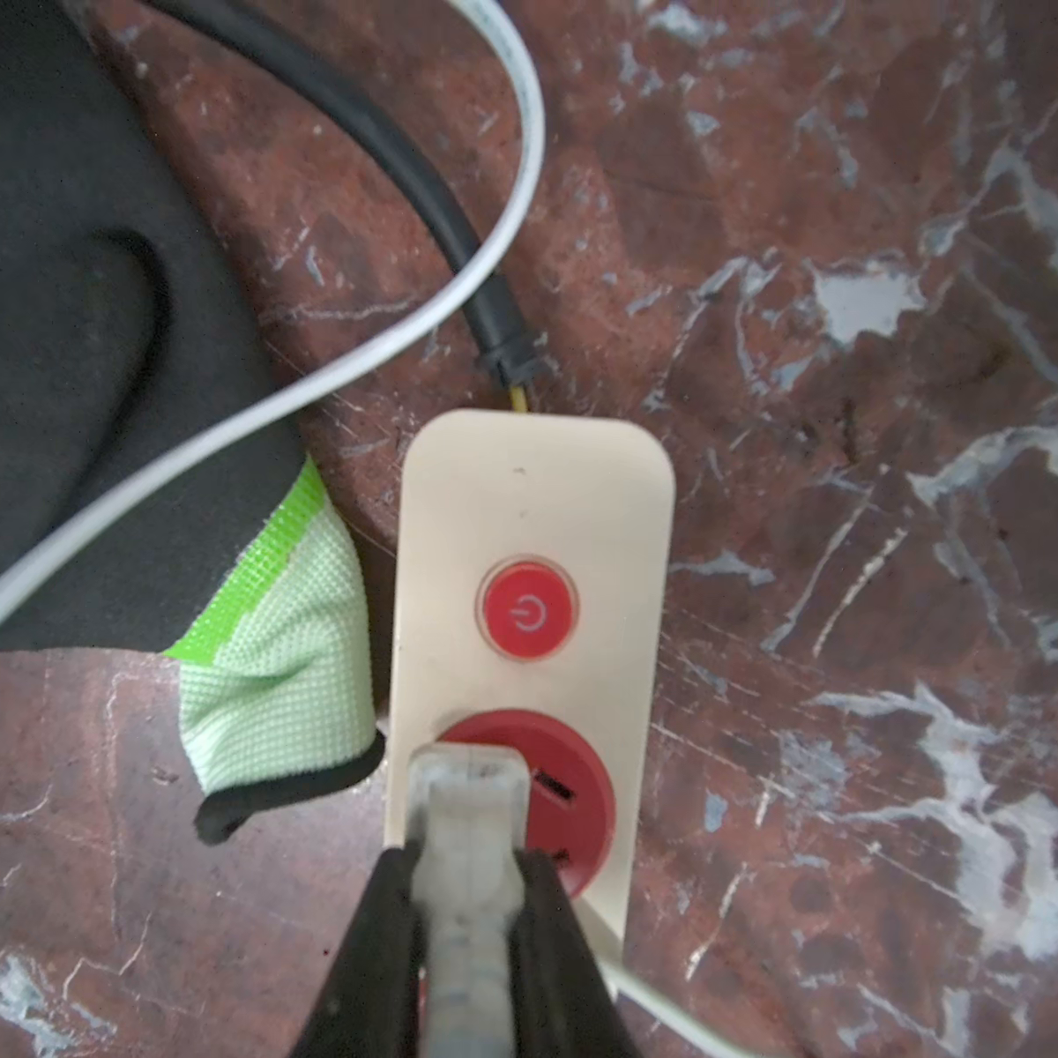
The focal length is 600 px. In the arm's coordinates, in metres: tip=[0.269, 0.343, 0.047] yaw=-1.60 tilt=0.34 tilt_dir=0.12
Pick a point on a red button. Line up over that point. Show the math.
Red button: at (528, 607)
Going straight down, the gripper lands at: (472, 746)
Error right in the picture ≈ 0.011 m
Error up in the picture ≈ 0.038 m
Picture right, in the arm's axes = (cos(yaw), sin(yaw)) = (cos(-1.60), sin(-1.60)) = (-0.029, -1.000)
Picture up, in the arm's axes = (-sin(yaw), cos(yaw)) = (1.000, -0.029)
Move = error right × picture right + error up × picture up = 0.011 × (-0.029, -1.000) + 0.038 × (1.000, -0.029) = (0.038, -0.012) m
Goal = tip + move = (0.269, 0.343) + (0.038, -0.012) = (0.307, 0.331) m
Length of the move = √(0.038² + (-0.012)²) = 0.040 m
Lined up to begin with (within 0.02 m)? 0.040 ≥ 0.02, so no
